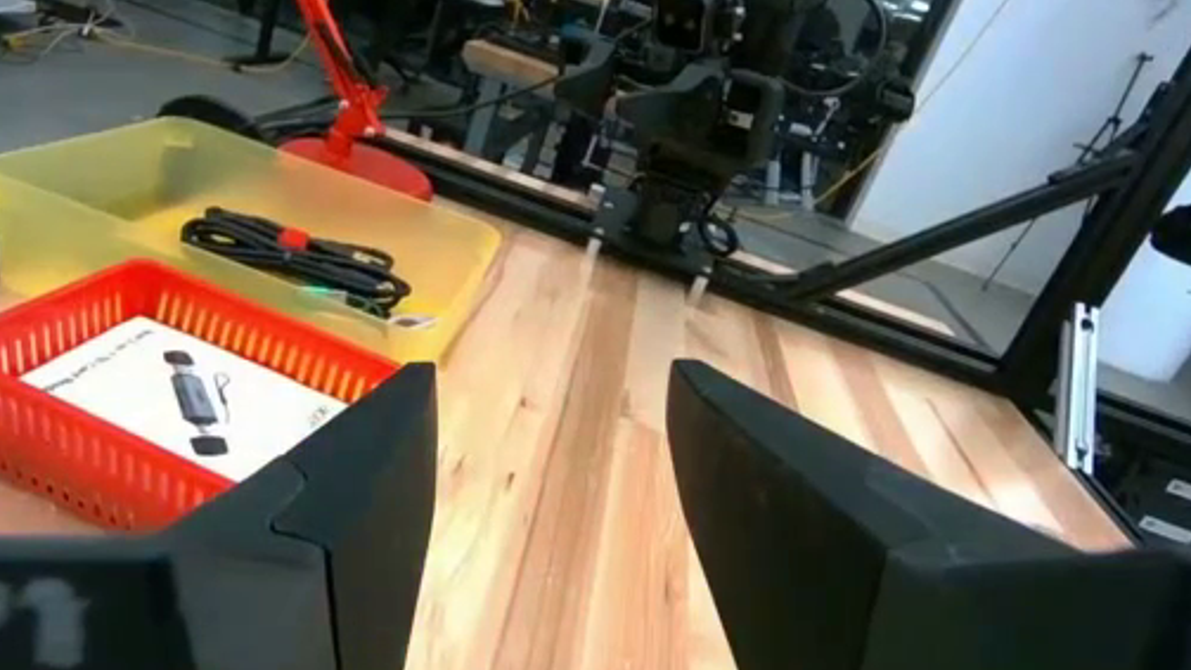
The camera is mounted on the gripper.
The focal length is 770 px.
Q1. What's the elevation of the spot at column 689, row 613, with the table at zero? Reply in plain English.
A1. It's 0.0 cm up.

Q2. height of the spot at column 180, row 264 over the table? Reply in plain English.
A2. Its height is 5.8 cm.

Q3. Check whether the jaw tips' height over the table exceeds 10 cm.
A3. yes

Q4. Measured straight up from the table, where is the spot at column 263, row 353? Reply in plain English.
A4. It's 3.8 cm up.

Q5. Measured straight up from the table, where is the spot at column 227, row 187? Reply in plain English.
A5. It's 2.1 cm up.

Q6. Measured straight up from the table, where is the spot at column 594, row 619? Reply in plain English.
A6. It's 0.0 cm up.

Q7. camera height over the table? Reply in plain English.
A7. The camera is at 24.1 cm.

